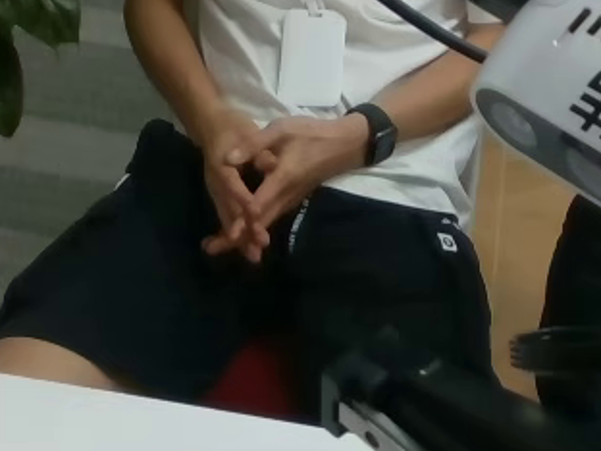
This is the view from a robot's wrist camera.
Guess how far pixel column 81, row 137 is from the lens. Tell me briefly. -> The depth of pixel column 81, row 137 is 1.942 meters.
Guess how far pixel column 405, row 218 is from the lens. Tell me briefly. -> The depth of pixel column 405, row 218 is 1.061 meters.
Guess how far pixel column 106, row 432 is from the lens. Tell me briefly. -> The depth of pixel column 106, row 432 is 0.621 meters.
Guess how far pixel column 12, row 380 is from the lens. Tell me briefly. -> The depth of pixel column 12, row 380 is 0.654 meters.
Guess how far pixel column 193, row 224 is from the lens. Tell me briefly. -> The depth of pixel column 193, row 224 is 1.032 meters.
Guess how far pixel column 104, row 315 is from the lens. Tell me briefly. -> The depth of pixel column 104, row 315 is 0.934 meters.
Please report the distance between the lens and pixel column 465, row 159. Tell me briefly. -> Relative to the camera, pixel column 465, row 159 sits at a depth of 1.139 meters.
